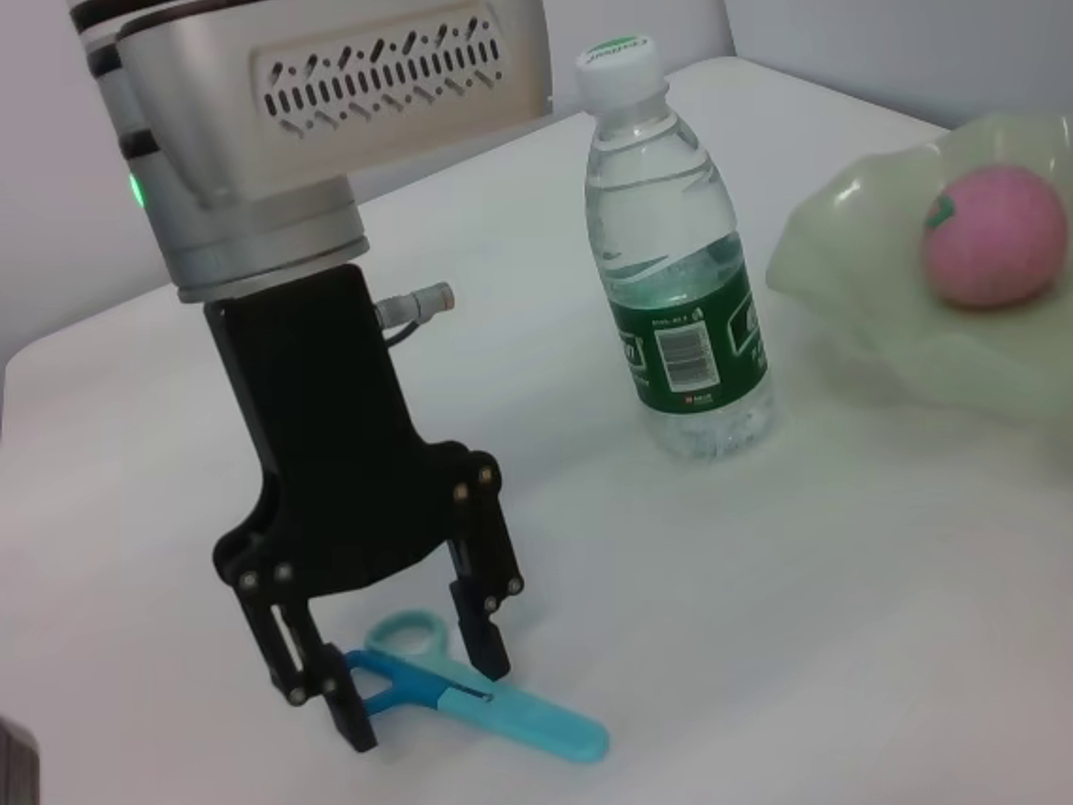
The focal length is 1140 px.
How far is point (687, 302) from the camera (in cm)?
45.3
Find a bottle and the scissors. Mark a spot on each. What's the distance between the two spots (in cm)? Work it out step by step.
Bottle: pixel (660, 208), depth ≈ 43.8 cm
Scissors: pixel (425, 679), depth ≈ 42.7 cm
Gap across the image ≈ 19.9 cm
Depth gap = 43.8 − 42.7 = 1.1 cm
Distance = √(gap across the image² + depth gap²) = √(19.9² + 1.1²) = 19.9 cm
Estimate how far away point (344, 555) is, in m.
0.352
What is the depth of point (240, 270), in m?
0.317
